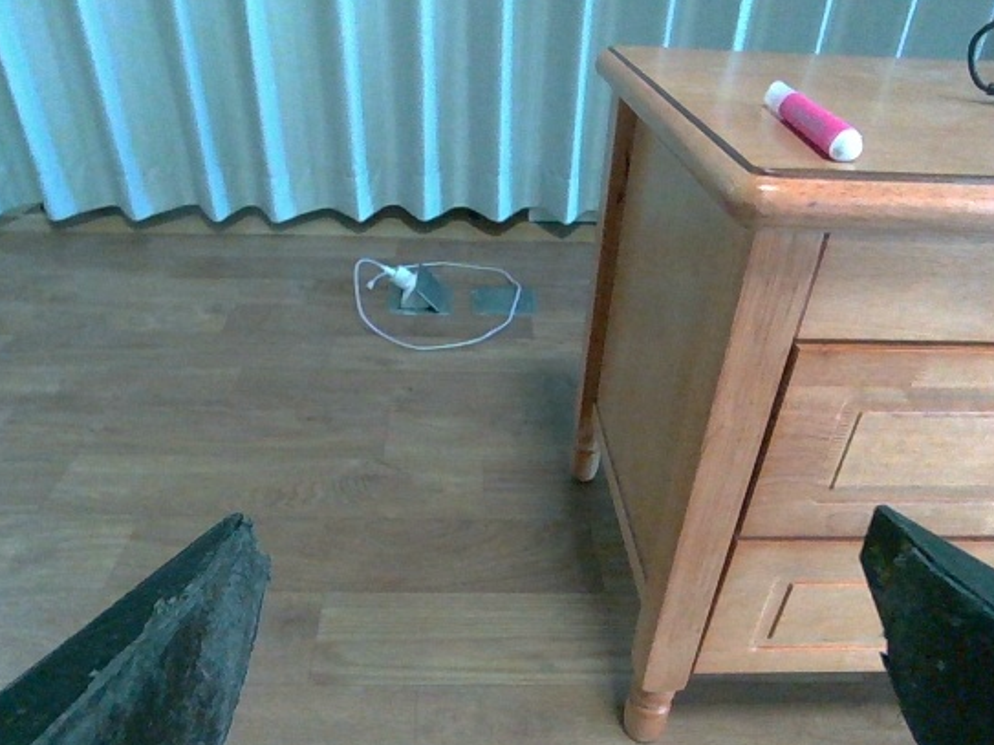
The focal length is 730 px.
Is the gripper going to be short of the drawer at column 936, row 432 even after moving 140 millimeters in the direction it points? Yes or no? Yes.
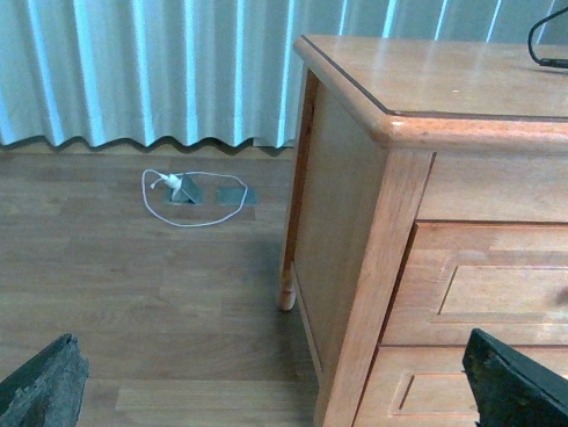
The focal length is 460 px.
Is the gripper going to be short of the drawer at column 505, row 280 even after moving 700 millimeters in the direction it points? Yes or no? No.
